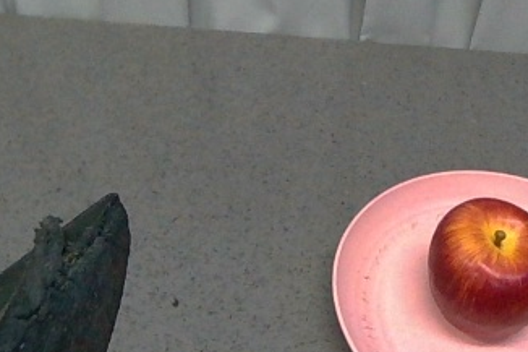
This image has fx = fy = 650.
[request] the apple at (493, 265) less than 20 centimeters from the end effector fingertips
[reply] no
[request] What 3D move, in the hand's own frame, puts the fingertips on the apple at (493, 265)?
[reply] right by 8.4 centimeters, down by 20.7 centimeters, forward by 20.1 centimeters
